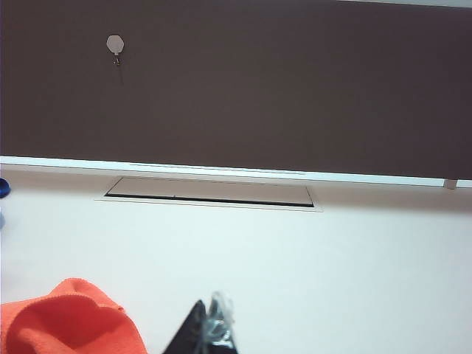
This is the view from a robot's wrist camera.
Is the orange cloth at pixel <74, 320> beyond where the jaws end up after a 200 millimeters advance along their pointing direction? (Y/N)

N.

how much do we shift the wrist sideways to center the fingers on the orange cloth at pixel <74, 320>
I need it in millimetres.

129 left

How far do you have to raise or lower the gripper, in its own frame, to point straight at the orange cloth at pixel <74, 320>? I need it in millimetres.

164 down

